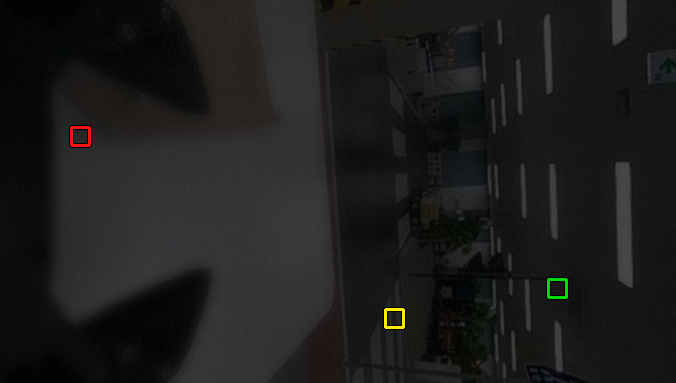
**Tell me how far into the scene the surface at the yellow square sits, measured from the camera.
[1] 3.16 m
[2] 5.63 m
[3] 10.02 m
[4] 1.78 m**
[2] 5.63 m

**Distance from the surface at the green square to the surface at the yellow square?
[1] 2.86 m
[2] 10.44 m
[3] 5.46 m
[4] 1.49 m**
[1] 2.86 m

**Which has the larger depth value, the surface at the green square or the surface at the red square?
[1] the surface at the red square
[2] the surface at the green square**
[2] the surface at the green square

